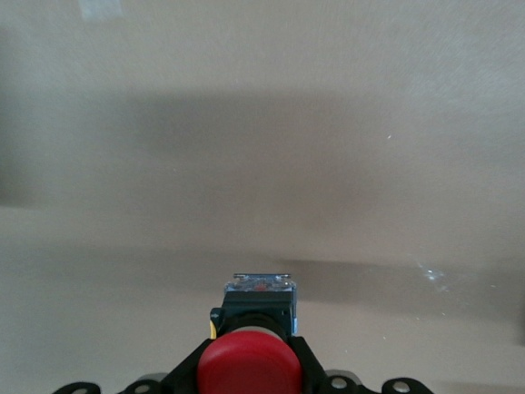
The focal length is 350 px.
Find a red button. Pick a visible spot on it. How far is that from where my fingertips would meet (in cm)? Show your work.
Where the fingertips would meet: at (255, 354), depth ≈ 16.4 cm
Red button: at (249, 371), depth ≈ 12.1 cm
Ahead = object depth - fingertip depth = 12.1 - 16.4 = -4.3 cm
Right of the fingertips ≈ 0.1 cm
Down from the fingertips ≈ -1.1 cm
Distance = √(ahead² + right² + down²) = √((-4.3)² + 0.1² + (-1.1)²) = 4.4 cm
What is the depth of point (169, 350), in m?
0.264
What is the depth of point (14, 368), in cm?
29.8
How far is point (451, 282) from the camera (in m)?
0.211
